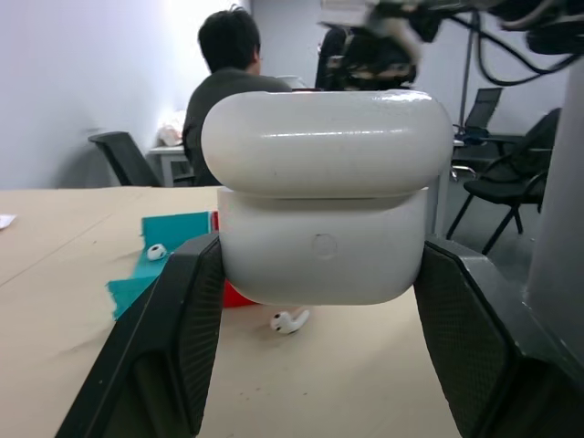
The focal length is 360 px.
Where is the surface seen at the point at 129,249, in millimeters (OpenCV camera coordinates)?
(-188, 32, 417)

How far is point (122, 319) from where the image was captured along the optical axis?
65mm

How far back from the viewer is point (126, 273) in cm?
35.7

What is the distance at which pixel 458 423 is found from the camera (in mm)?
70

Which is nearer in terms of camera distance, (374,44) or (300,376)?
(300,376)

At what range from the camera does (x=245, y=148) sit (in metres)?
0.07

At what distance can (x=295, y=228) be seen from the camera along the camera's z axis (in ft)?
0.27

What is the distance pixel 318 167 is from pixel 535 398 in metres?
0.06

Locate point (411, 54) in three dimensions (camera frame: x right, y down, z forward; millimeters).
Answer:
(107, -149, 313)

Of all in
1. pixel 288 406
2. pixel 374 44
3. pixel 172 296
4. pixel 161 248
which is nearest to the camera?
pixel 172 296

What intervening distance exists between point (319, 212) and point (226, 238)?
2.3 centimetres

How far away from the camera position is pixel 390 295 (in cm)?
8.4

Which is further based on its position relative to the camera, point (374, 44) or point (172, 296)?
point (374, 44)

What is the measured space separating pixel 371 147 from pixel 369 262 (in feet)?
0.09

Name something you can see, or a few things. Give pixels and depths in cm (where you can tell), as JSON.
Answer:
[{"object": "person", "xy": [228, 64]}, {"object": "case", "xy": [324, 195], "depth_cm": 7.8}]

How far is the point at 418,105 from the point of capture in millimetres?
76

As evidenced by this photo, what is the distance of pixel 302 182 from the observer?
7.6 centimetres

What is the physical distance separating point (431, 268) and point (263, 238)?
1.56 inches
